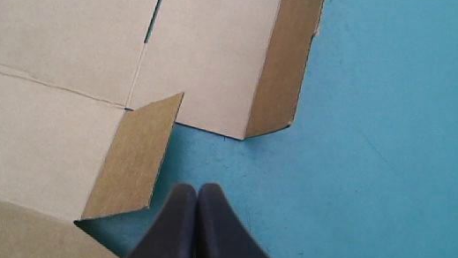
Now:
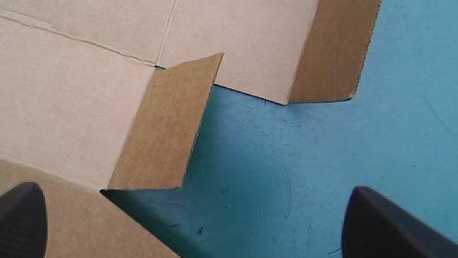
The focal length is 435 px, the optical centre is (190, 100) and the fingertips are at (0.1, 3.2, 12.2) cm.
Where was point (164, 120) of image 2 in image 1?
[132, 153]
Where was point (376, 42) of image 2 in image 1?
[317, 84]
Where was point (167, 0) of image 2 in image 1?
[135, 51]
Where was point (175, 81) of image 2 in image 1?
[142, 119]
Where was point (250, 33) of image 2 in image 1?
[209, 78]
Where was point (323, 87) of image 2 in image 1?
[269, 120]
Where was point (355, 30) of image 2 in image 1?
[292, 71]
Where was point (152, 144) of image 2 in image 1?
[122, 175]
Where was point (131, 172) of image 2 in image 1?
[102, 202]
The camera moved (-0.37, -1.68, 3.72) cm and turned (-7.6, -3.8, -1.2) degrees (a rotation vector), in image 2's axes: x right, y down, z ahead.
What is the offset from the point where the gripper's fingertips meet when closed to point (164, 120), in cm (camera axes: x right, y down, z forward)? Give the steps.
In image 1: (132, 153)
Lens distortion: small
Without the rotation = (132, 153) rotated by (7.6, 3.8, 1.2) degrees = (161, 94)
Disparity in y = 94 − 120 = -26 px
Pixels from centre = 94 − 100 = -6 px
Depth = (focal length × move down − pixels from centre × move ahead) ÷ disparity = (435 × (-1.68) − (-6) × 3.72) ÷ (-26) = (-730.8 − (-22.32)) ÷ (-26) = -708.48 ÷ (-26) = 27.2 cm
Right of the camera = (x − centre x) × depth ÷ focal length = (164 − 190) × 27.2 ÷ 435 = -1.6 cm
Down from the camera = (y − centre y) × depth ÷ focal length = (120 − 100) × 27.2 ÷ 435 = 1.3 cm
Offset = (right, down, depth) − fingertips = (-1.6, 1.3, 27.2) − (0.1, 3.2, 12.2) = (-1.7, -1.9, 15.0) cm
Between the fingers? no
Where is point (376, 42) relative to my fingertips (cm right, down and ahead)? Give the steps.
In image 1: (317, 84)
Lens distortion: small
Without the rotation = (317, 84) rotated by (7.6, 3.8, 1.2) degrees = (352, 28)
Disparity in x = 352 − 376 = -24 px
Pixels from centre = 352 − 190 = 162 px
Depth = (focal length × move right − pixels from centre × move ahead) ÷ disparity = (435 × (-0.37) − 162 × 3.72) ÷ (-24) = (-160.95 − 602.64) ÷ (-24) = -763.59 ÷ (-24) = 31.8 cm
Right of the camera = (x − centre x) × depth ÷ focal length = (376 − 190) × 31.8 ÷ 435 = 13.6 cm
Down from the camera = (y − centre y) × depth ÷ focal length = (42 − 100) × 31.8 ÷ 435 = -4.2 cm
Offset = (right, down, depth) − fingertips = (13.6, -4.2, 31.8) − (0.1, 3.2, 12.2) = (13.5, -7.4, 19.6) cm
Between the fingers? no
